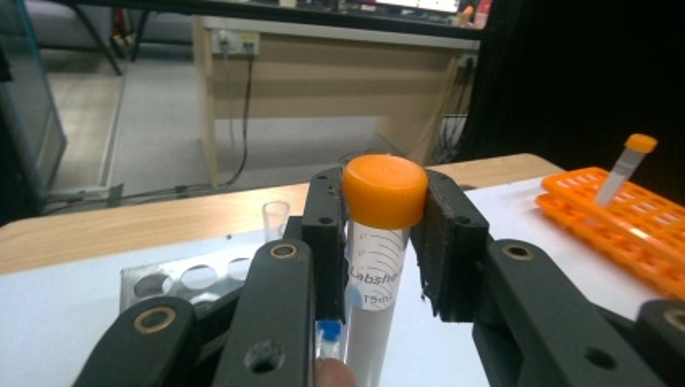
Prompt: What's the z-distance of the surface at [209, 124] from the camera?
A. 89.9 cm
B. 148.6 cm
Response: B. 148.6 cm

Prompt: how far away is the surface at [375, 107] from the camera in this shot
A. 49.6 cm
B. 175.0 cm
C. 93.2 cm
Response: B. 175.0 cm

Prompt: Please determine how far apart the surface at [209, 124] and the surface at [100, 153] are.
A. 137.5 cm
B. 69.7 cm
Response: B. 69.7 cm

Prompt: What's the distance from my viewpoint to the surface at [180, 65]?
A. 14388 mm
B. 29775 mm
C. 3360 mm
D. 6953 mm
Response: C. 3360 mm

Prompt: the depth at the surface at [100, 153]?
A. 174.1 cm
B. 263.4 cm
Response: A. 174.1 cm

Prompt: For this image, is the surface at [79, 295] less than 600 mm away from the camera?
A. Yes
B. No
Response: A. Yes

